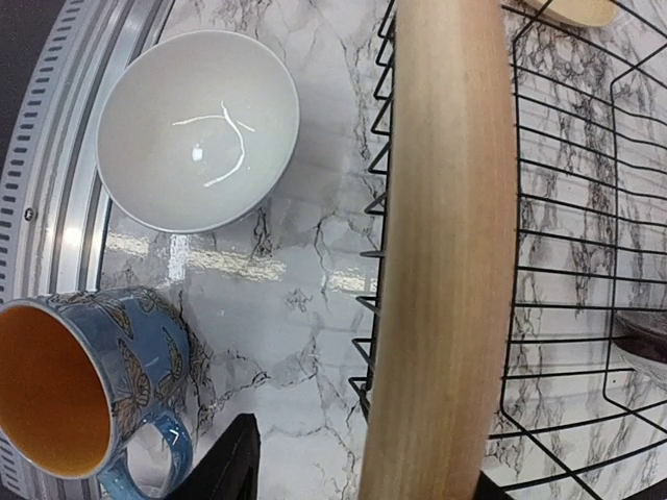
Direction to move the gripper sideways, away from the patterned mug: right.
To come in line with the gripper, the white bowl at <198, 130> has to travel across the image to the right.
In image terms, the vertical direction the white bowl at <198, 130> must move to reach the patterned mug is down.
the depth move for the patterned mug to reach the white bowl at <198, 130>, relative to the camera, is farther
